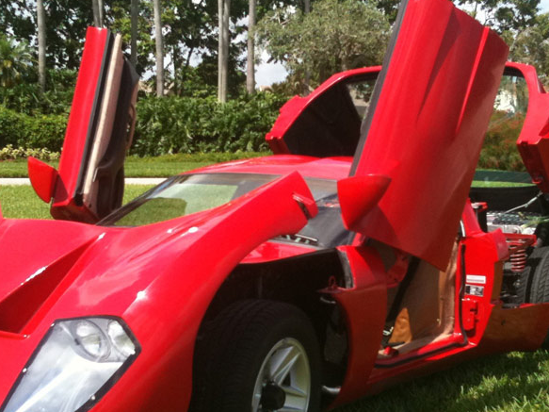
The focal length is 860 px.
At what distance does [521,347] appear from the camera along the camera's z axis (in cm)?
491

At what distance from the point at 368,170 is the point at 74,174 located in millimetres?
1672

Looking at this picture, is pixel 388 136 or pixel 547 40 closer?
pixel 388 136

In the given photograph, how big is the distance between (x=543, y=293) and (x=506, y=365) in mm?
484

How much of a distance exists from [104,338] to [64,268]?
502 millimetres

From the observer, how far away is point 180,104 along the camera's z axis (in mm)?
29472

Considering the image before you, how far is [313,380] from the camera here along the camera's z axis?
341cm

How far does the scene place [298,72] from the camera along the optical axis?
38.1 metres

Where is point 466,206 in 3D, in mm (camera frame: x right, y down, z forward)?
(1044, 6, 4699)

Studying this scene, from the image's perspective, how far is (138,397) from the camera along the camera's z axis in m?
2.80

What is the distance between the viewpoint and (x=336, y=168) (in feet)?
15.7

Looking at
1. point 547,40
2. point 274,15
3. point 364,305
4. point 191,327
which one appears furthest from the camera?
point 547,40

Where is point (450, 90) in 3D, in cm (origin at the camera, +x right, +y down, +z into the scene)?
(83, -54, 407)

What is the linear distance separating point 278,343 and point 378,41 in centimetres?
3430

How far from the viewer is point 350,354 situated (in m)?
3.62

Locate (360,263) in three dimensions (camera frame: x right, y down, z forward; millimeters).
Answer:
(377, 253, 3792)

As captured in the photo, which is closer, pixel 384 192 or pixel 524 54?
pixel 384 192

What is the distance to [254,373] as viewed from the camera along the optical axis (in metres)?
3.09

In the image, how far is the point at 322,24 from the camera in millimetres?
36217

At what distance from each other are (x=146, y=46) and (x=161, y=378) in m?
45.9

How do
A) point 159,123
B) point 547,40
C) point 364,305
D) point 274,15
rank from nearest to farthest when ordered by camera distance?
point 364,305 → point 159,123 → point 274,15 → point 547,40

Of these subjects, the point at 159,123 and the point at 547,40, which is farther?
the point at 547,40

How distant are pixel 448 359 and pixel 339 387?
3.01 ft
